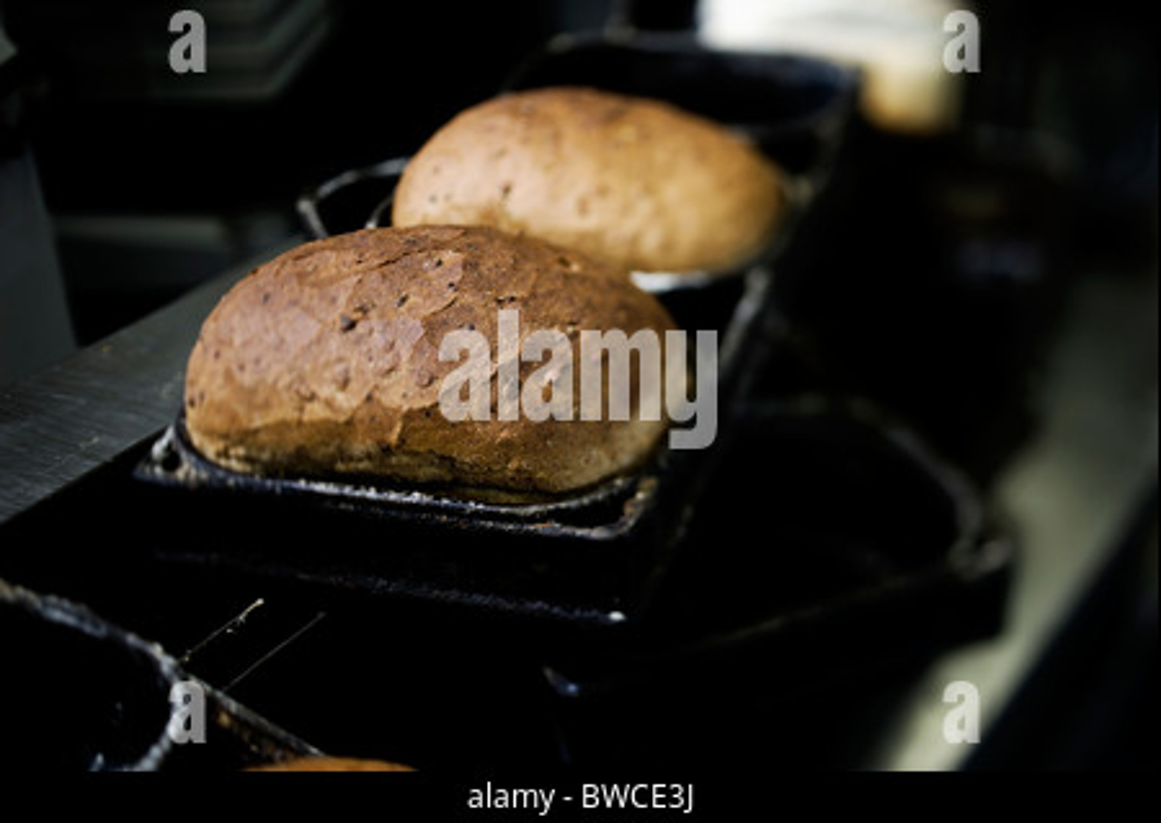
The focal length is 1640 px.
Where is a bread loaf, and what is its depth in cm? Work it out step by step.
Location: (388, 372)
Edge pixels: (187, 377), (672, 326)
Span in pixels = √((672 − 187)² + (377 − 326)²) = 488 px
Actual span ≈ 21.0 cm
Depth = focal length × actual span ÷ span in pixels = 1640 × 21.0 ÷ 488 = 70.6 cm
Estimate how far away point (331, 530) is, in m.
0.70
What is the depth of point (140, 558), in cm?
74.0
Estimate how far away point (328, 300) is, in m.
0.70
